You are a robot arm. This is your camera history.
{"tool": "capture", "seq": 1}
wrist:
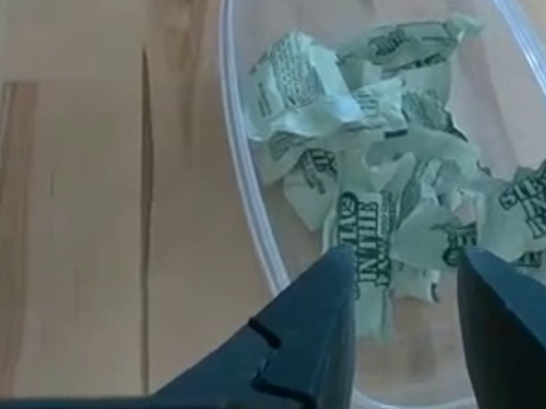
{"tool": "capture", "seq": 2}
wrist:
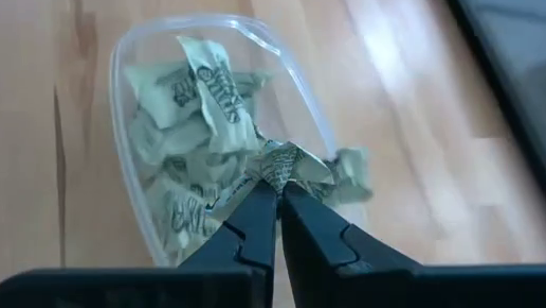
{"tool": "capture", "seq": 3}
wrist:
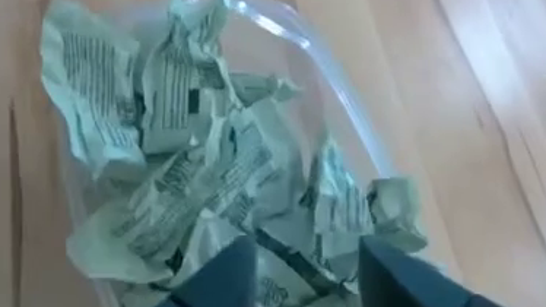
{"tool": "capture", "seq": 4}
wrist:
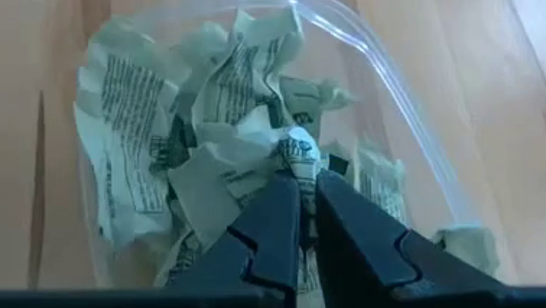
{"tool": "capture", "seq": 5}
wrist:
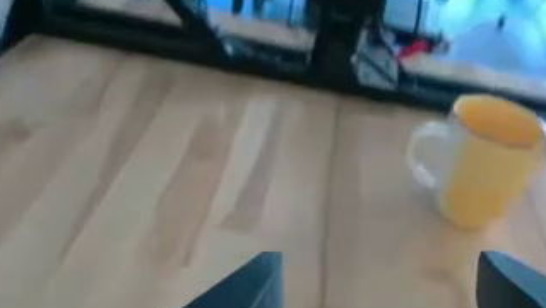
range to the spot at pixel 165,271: 41.3 cm
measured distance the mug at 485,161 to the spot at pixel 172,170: 27.4 cm
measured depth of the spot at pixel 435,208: 51.9 cm
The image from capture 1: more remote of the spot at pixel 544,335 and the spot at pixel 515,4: the spot at pixel 515,4
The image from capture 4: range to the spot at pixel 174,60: 11.9 cm
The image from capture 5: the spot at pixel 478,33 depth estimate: 337.1 cm
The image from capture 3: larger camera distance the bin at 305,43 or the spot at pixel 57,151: the bin at 305,43
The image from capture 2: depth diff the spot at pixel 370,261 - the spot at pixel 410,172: -19.2 cm
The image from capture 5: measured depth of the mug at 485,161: 44.3 cm
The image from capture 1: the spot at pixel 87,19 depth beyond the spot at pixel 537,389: 14.8 cm
